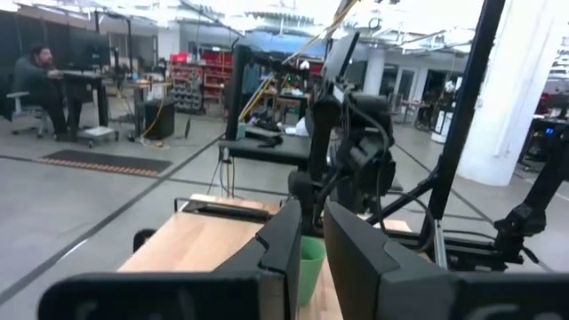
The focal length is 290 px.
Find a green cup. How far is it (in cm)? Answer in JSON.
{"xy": [313, 252], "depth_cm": 61.0}
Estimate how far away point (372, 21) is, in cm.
457.3
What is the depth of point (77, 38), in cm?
381.6
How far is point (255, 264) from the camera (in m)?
0.061
